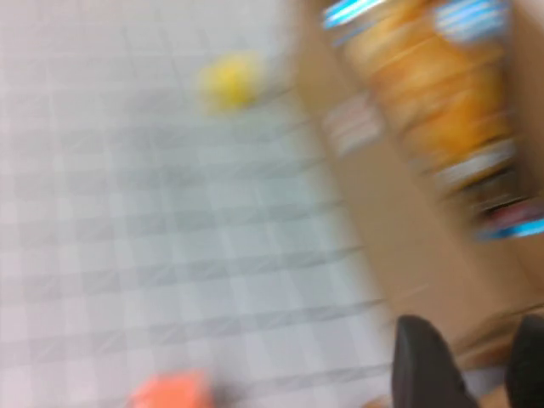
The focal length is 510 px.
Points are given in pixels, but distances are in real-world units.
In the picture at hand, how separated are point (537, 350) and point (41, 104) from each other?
1.380 feet

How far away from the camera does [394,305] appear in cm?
37.8

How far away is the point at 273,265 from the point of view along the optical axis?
383 mm

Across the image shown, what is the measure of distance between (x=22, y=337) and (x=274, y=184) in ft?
0.704

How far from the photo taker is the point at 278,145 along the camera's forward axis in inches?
17.59

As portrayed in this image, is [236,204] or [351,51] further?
[236,204]

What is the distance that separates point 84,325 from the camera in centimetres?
34.1

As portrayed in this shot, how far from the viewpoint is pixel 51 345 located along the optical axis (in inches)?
13.03

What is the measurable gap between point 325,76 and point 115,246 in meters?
0.211

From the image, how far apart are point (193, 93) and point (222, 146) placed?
0.214 ft

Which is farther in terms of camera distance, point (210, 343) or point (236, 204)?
point (236, 204)

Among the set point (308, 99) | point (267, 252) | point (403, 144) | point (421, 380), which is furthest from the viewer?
point (308, 99)

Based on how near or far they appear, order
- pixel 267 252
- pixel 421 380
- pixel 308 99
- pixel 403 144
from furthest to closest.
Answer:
pixel 308 99
pixel 267 252
pixel 403 144
pixel 421 380

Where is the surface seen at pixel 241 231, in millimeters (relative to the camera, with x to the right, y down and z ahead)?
(-18, 16, 395)

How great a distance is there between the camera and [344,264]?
0.392 metres

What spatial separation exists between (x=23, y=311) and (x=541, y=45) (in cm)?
38.7

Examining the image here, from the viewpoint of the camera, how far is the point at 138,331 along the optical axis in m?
0.343

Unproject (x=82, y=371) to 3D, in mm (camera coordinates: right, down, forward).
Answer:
(-115, 102, 325)

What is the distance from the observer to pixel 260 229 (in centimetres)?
39.8

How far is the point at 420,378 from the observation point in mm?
88

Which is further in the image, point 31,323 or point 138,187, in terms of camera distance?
point 138,187

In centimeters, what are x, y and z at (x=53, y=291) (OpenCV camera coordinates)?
(-14.3, 5.5, 35.0)

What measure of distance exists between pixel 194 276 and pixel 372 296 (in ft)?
0.436
